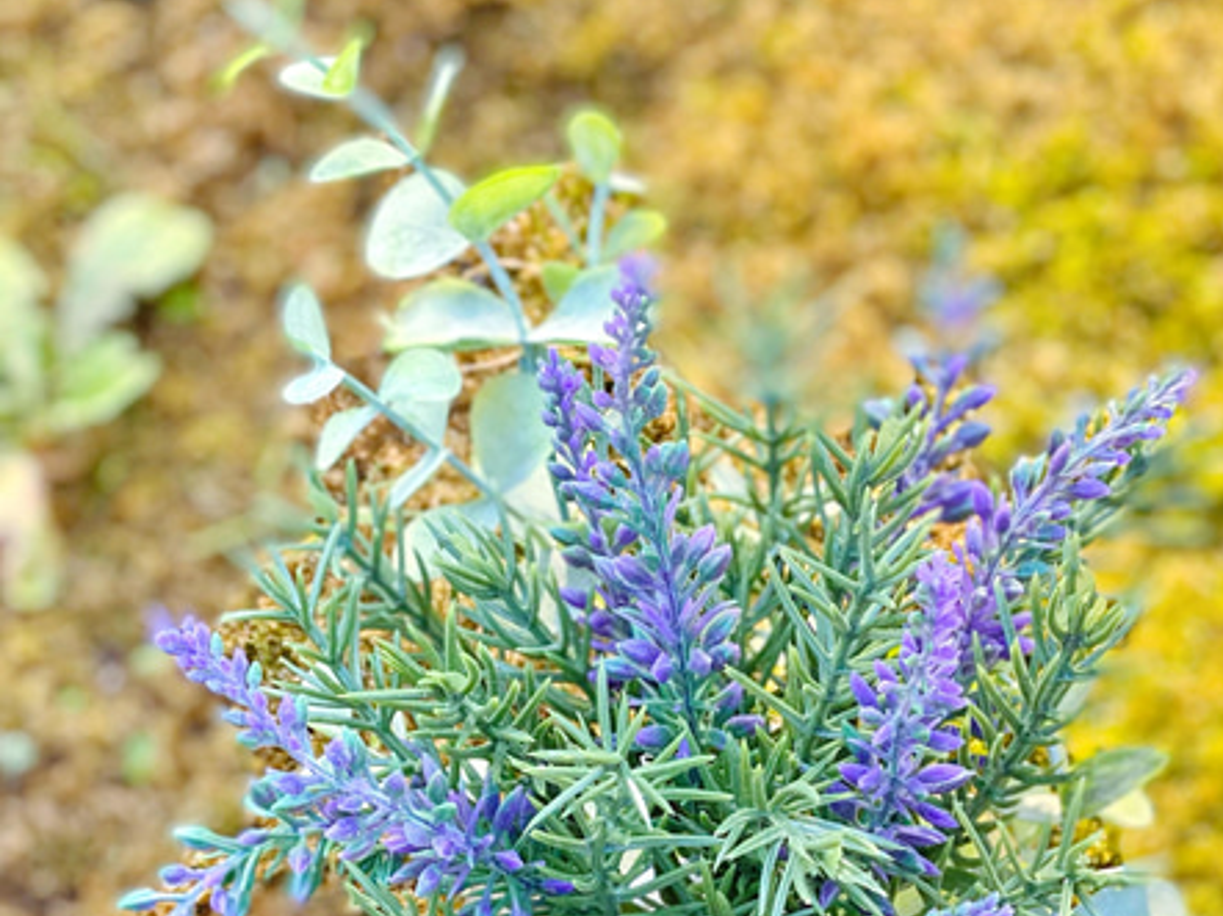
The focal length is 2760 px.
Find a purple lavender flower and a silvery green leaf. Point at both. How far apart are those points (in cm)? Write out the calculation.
Purple lavender flower: pixel (640, 532), depth: about 35.9 cm
Silvery green leaf: pixel (125, 261), depth: about 63.8 cm
Difference in the image plane: about 16.6 cm
Depth difference = 63.8 - 35.9 = 27.9 cm
Total distance = sqrt(difference in the image plane^2 + depth difference^2) = sqrt(16.6^2 + 27.9^2) = 32.5 cm
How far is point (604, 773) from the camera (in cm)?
37.0
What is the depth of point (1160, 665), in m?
0.60
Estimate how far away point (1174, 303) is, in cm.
63.9
